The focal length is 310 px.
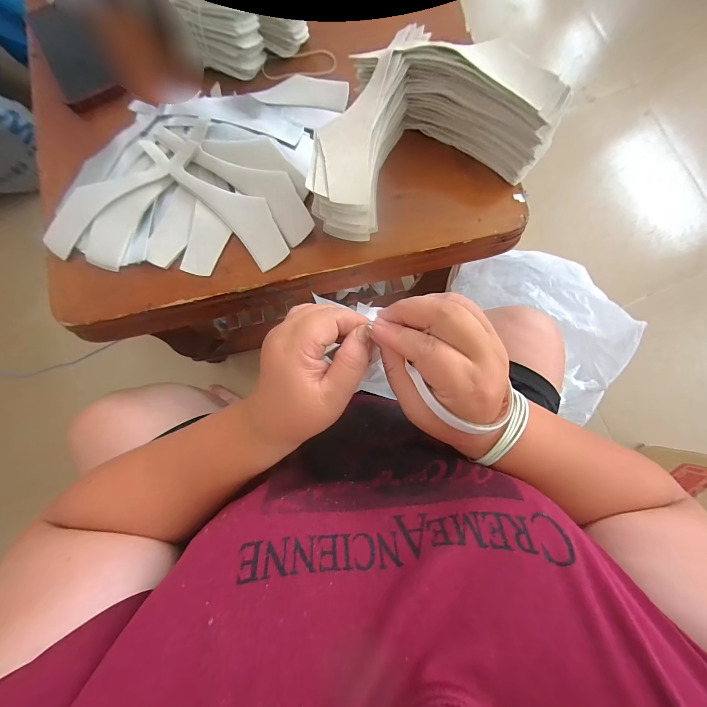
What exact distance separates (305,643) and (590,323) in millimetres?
604

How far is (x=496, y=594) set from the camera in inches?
6.41

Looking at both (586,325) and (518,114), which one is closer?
(518,114)

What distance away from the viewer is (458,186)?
0.411 m

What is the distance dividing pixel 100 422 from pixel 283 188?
367 mm

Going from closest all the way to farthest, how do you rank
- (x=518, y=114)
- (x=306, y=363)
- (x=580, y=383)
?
(x=306, y=363) < (x=518, y=114) < (x=580, y=383)

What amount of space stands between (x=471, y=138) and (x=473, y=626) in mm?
486

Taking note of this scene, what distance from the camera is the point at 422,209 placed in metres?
0.403

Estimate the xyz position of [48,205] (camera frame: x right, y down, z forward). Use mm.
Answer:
(-403, -196, 405)

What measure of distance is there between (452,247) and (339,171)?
0.582 feet

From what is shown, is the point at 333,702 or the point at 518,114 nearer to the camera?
the point at 333,702

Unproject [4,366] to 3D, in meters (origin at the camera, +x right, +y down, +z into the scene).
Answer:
(-1.088, 0.041, 0.956)

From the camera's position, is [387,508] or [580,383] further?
[580,383]

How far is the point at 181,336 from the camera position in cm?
58.2

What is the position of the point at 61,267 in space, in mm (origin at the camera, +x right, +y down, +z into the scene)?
(-359, -106, 377)

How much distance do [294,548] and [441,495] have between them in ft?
0.329

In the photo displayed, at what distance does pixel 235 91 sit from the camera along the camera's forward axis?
425 mm

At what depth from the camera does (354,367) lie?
0.203m

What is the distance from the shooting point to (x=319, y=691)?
13.4 cm

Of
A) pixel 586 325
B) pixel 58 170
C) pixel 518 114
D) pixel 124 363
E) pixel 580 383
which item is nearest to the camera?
pixel 518 114

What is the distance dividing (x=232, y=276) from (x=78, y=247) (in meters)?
0.192

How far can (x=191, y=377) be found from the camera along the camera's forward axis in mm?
878

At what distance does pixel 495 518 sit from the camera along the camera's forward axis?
18.8 centimetres
